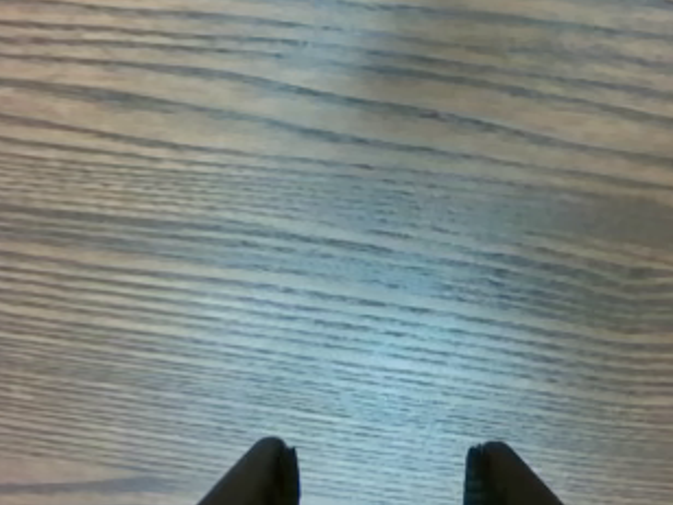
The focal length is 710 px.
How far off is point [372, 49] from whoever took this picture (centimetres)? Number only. 16.4
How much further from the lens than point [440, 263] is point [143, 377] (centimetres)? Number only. 3.1
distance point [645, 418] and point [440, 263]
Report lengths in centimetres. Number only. 7.5
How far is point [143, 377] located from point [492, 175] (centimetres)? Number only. 11.9
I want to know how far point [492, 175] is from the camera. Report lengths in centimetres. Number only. 17.3
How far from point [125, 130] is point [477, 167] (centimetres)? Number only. 9.0
